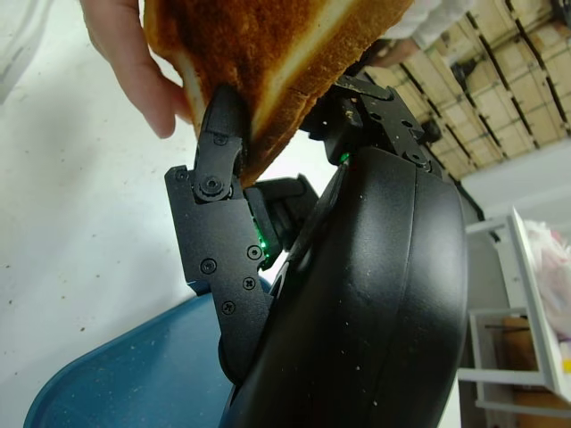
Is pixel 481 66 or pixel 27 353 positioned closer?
pixel 27 353

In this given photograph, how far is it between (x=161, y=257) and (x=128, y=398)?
85 millimetres

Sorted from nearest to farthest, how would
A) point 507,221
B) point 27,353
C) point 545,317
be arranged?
point 27,353, point 545,317, point 507,221

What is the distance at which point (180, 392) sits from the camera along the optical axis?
0.166 meters

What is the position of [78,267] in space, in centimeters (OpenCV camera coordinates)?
(-11.9, 3.5, 16.1)

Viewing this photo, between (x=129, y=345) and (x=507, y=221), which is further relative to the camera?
(x=507, y=221)

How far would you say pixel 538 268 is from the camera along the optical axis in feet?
3.786

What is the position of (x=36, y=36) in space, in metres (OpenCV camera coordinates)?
(-0.172, -0.124, 0.185)

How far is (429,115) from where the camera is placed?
2879 millimetres

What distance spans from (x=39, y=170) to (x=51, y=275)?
0.216 ft

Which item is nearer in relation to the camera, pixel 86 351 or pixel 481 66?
pixel 86 351

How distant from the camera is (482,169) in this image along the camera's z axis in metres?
3.238

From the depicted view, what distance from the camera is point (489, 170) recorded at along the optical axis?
3.213 meters

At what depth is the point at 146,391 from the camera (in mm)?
155

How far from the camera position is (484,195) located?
11.508 feet

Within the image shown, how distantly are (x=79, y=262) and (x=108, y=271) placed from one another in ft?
0.054

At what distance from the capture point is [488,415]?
174.0cm

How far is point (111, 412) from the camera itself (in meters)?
0.142

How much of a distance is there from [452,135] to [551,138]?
0.927 meters

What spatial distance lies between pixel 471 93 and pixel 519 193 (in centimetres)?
162.2

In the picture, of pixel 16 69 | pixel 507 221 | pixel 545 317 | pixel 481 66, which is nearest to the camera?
pixel 16 69

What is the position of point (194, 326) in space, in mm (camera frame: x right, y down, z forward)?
(-56, 82, 186)
